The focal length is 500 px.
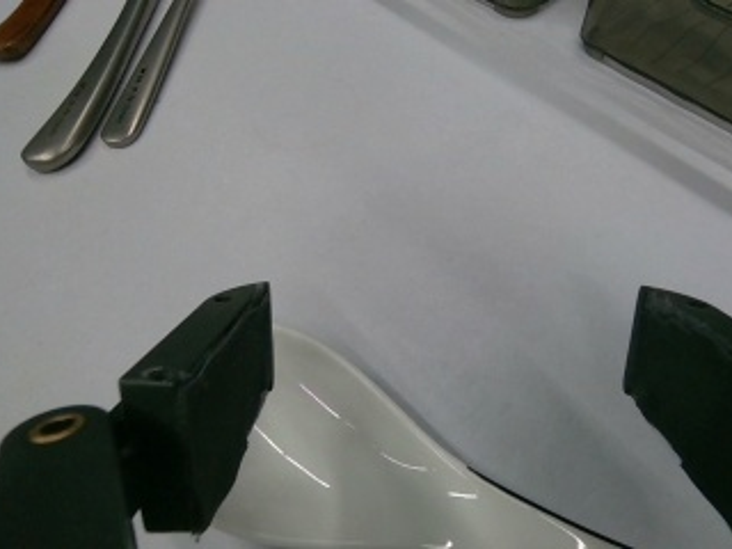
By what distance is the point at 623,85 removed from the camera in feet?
0.554

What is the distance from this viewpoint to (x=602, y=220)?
0.140 m

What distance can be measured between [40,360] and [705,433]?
0.155 meters

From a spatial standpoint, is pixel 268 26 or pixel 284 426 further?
pixel 268 26

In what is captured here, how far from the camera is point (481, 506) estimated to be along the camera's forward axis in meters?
0.084

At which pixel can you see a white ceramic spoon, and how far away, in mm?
(374,458), 109 mm

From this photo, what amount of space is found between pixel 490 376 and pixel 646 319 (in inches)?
1.73

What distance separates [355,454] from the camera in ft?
0.355

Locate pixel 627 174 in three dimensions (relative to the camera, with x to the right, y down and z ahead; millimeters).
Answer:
(81, -31, 148)

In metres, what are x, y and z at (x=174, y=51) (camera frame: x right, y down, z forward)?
(-0.077, -0.091, 0.207)

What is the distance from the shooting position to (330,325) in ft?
0.438

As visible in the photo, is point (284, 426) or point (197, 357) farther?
point (284, 426)

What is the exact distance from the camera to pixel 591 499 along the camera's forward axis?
103 millimetres

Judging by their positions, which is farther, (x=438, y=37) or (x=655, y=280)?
(x=438, y=37)

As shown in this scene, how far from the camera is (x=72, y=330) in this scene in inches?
5.64

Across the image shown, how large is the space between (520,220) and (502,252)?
1.3 centimetres

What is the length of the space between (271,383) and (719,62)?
0.158 meters

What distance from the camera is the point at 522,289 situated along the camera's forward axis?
0.132m
